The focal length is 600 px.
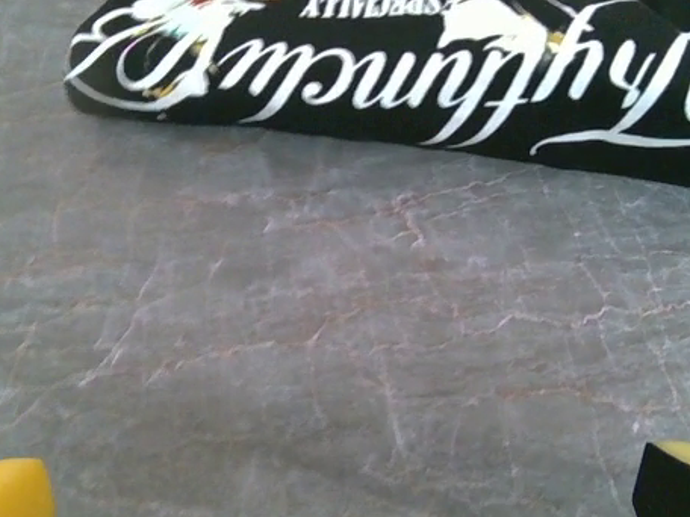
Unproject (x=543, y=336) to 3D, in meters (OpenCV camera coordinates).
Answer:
(0.055, 0.022, 0.167)

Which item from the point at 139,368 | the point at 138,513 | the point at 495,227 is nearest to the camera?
the point at 138,513

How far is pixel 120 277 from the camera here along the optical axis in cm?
18.2

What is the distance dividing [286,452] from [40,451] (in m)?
0.063

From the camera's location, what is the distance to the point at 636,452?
146mm

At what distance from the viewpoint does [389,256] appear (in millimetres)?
184

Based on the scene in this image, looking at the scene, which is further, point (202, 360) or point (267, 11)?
point (267, 11)

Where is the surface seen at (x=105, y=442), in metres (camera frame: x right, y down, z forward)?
(-0.061, 0.047, 0.151)

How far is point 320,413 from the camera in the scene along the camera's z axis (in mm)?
154

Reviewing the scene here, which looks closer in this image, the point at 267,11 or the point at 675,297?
the point at 675,297

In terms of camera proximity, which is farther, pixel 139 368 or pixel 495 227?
pixel 495 227

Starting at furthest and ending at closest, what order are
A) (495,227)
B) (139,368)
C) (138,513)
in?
(495,227)
(139,368)
(138,513)

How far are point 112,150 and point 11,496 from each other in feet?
0.513

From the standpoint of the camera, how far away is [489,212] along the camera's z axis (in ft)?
0.637

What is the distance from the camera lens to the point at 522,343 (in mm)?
165

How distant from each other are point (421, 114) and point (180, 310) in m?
0.095

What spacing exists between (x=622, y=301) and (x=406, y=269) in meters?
0.063

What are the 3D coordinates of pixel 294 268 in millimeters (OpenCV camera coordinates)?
(-16, 3, 182)

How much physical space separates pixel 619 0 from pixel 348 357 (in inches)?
5.30

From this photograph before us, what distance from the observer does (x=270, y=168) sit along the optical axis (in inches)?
8.22

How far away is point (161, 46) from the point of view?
0.649 ft

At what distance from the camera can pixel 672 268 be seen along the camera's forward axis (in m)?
0.179

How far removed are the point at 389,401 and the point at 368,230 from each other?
58mm
